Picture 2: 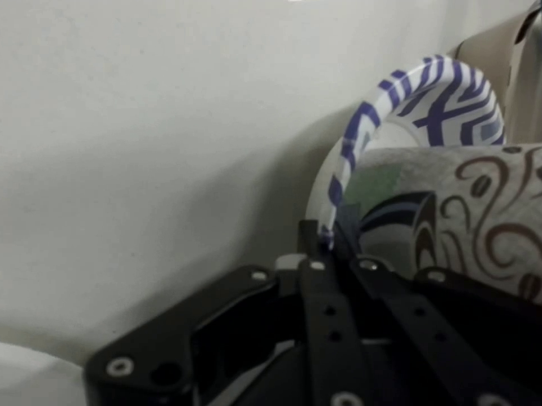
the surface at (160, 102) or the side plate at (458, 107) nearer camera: the surface at (160, 102)
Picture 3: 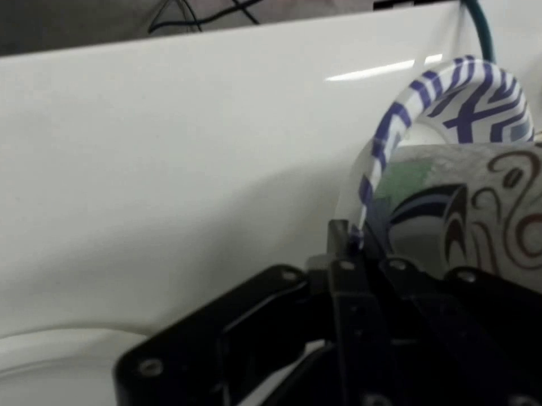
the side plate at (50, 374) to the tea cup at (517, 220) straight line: 21 cm
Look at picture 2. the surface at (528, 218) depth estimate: 12 cm
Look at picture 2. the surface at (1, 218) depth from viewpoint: 12 cm
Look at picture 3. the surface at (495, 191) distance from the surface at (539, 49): 37 cm
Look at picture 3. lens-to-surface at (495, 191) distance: 13 cm
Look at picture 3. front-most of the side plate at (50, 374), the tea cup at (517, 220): the tea cup
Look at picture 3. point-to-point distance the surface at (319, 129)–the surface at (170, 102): 10 cm
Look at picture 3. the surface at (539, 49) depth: 41 cm
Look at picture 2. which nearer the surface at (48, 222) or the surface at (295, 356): the surface at (295, 356)
